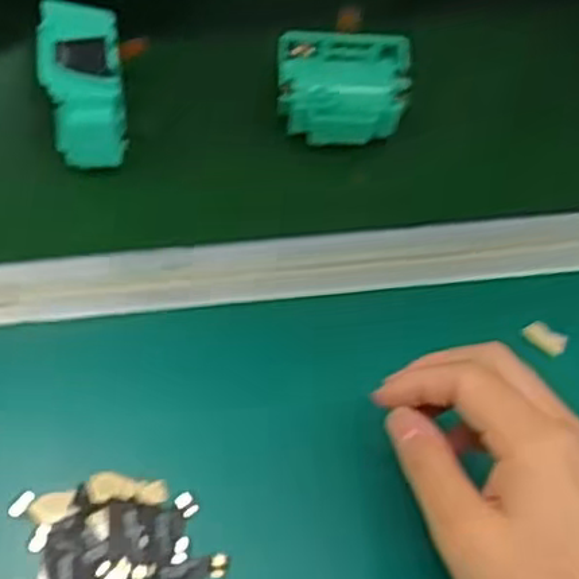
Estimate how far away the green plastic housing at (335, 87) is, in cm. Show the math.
Endpoints: (277, 84), (412, 84)
Actual size ≈ 7.9 cm
Apparent size = 412 - 277 = 135 px
Focal length ≈ 840 px
Depth = focal length · actual size / apparent size = 840 · 7.9 / 135 = 49.2 cm
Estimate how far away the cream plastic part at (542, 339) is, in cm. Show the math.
Endpoints: (524, 327), (565, 351)
Actual size ≈ 2.5 cm
Apparent size = √((565 - 524)² + (351 - 327)²) = 48 px
Depth = focal length · actual size / apparent size = 840 · 2.5 / 48 = 43.8 cm
